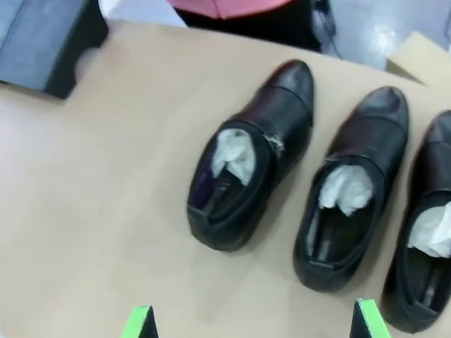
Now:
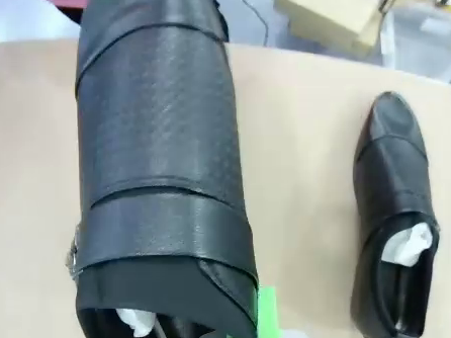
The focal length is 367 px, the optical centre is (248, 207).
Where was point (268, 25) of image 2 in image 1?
hidden
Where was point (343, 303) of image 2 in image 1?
[375, 290]
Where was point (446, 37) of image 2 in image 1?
out of view
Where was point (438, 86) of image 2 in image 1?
out of view
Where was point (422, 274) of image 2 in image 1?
out of view
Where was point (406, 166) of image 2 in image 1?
out of view
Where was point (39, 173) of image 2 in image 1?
[141, 122]
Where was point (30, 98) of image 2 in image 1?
[151, 66]
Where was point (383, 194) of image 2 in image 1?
[427, 180]
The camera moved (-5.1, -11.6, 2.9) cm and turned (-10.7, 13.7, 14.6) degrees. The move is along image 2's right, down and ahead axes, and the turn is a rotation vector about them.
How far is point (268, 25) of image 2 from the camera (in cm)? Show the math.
In image 1: hidden, so can't triangulate
Depth ~ 141.4 cm
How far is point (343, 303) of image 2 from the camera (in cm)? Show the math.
In image 1: (375, 290)
Lens distortion: too large to triangulate
Depth ~ 39.1 cm
